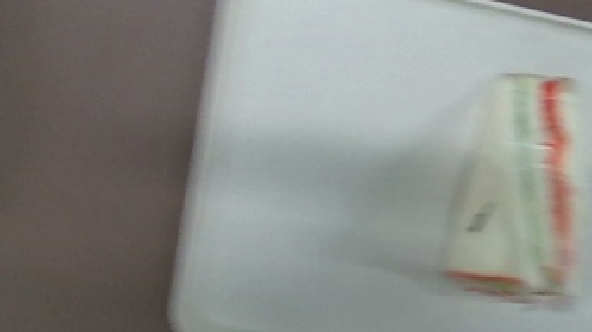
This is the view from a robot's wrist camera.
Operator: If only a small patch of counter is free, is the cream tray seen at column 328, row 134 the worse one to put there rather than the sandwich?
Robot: yes
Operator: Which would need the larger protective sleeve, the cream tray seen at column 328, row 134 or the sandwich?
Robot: the cream tray
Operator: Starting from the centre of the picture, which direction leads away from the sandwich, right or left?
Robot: left
